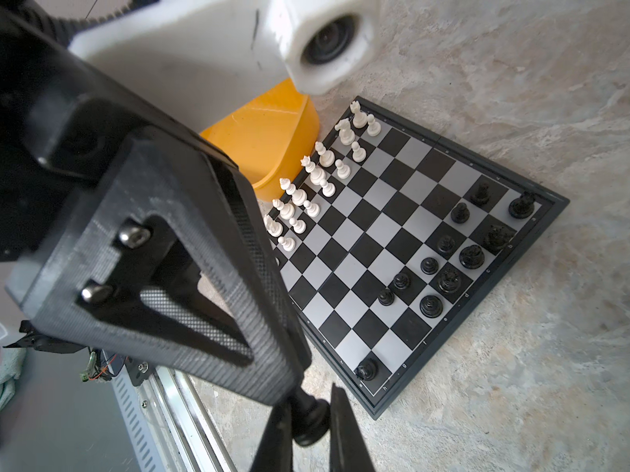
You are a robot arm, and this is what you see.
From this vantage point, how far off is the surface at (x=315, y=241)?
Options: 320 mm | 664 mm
320 mm
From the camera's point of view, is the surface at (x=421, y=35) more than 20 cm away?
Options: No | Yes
Yes
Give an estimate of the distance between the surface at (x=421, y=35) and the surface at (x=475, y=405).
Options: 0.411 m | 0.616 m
0.411 m
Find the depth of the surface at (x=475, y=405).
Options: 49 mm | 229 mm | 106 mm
229 mm
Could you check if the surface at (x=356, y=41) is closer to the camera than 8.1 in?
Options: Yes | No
Yes
